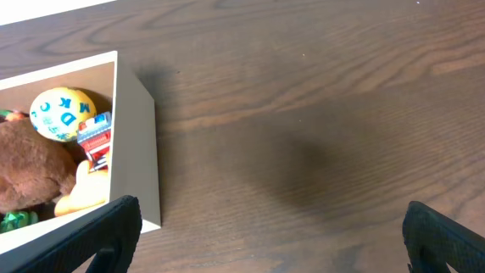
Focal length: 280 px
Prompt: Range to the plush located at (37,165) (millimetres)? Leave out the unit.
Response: 285

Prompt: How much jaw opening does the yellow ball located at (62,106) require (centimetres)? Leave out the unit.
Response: 5.2

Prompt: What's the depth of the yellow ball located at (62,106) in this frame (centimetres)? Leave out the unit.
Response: 29.9

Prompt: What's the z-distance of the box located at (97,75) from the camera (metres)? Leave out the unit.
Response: 0.331

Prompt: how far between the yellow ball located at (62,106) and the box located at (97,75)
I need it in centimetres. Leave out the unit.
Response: 5.5

